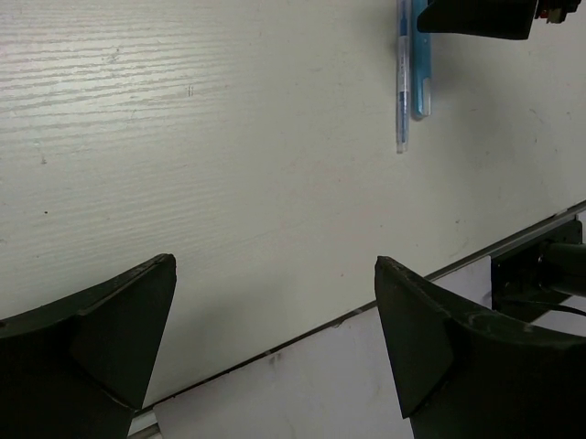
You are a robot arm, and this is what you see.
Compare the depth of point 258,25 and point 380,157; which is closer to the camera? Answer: point 258,25
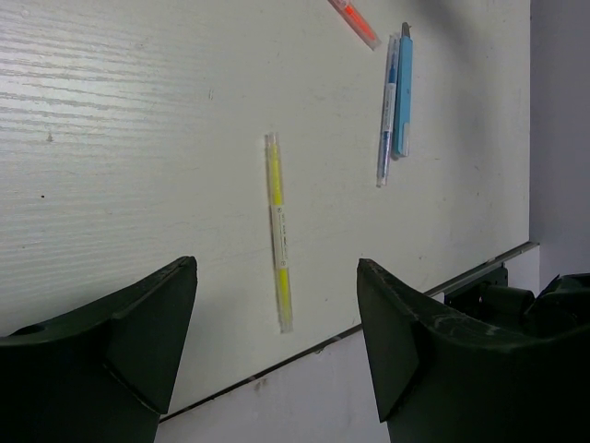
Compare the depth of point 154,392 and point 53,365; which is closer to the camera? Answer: point 53,365
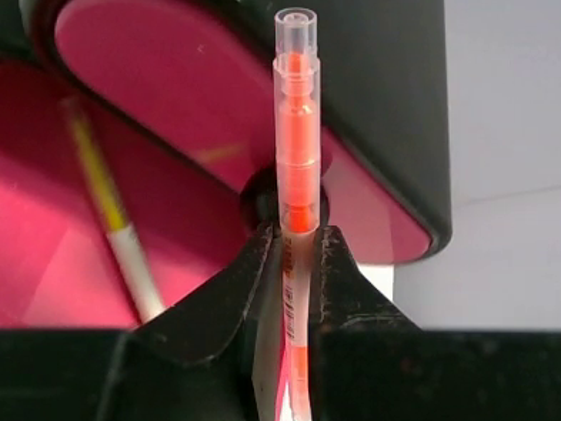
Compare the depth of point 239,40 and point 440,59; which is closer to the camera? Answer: point 239,40
